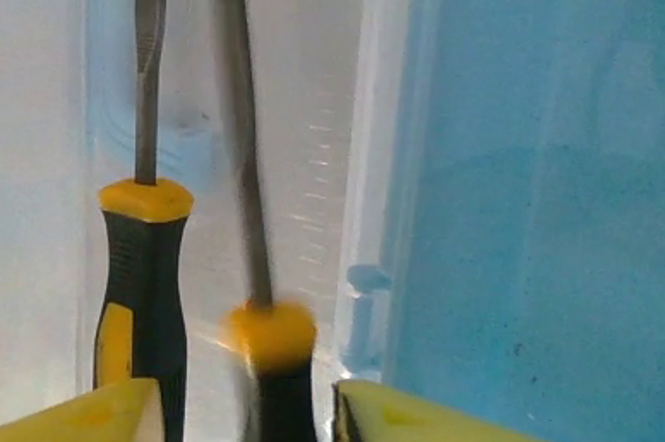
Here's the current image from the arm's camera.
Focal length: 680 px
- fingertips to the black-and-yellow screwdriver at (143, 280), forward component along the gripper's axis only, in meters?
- 0.031 meters
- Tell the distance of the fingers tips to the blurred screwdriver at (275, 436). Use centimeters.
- 0.9 centimeters
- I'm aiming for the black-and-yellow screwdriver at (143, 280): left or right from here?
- left
